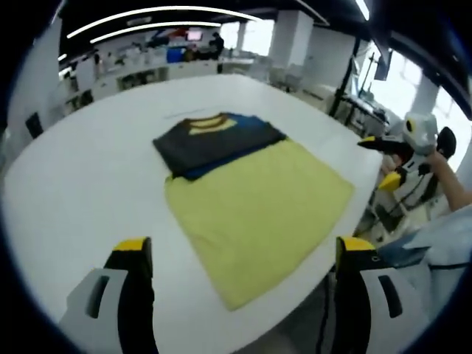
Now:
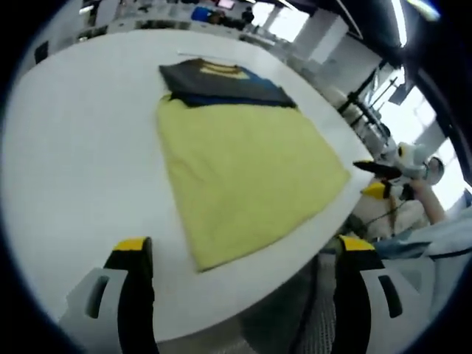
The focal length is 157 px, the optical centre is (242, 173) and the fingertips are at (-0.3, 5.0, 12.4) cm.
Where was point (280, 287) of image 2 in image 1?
[294, 310]
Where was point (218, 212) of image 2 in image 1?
[237, 266]
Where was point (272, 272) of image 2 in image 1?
[288, 299]
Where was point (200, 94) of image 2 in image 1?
[197, 166]
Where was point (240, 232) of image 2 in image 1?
[258, 276]
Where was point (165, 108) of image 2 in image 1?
[172, 190]
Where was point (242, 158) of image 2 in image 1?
[247, 217]
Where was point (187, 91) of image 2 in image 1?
[185, 168]
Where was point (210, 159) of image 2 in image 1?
[221, 228]
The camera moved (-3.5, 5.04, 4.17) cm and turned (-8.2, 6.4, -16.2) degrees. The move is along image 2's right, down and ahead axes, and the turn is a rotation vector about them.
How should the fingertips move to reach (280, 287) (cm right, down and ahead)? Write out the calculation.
In image 1: (294, 310)
Lens distortion: too large to triangulate
Depth ≈ 13.2 cm
Right of the camera ≈ 4.1 cm
Down from the camera ≈ 12.2 cm
From the fingertips = (right, down, depth) - fingertips = (4.1, 12.2, 13.2) - (-0.3, 5.0, 12.4) = (4.4, 7.2, 0.8) cm
Between the fingers? no
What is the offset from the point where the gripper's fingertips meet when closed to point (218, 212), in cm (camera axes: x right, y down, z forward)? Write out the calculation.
In image 1: (237, 266)
Lens distortion: too large to triangulate
Depth ≈ 15.2 cm
Right of the camera = (x - centre x) · depth / focal length = (218 - 242) · 15.2 / 157 = -2.3 cm
Down from the camera = (y - centre y) · depth / focal length = (212 - 173) · 15.2 / 157 = 3.8 cm
From the fingertips = (right, down, depth) - fingertips = (-2.3, 3.8, 15.2) - (-0.3, 5.0, 12.4) = (-2.0, -1.2, 2.8) cm
Between the fingers? no
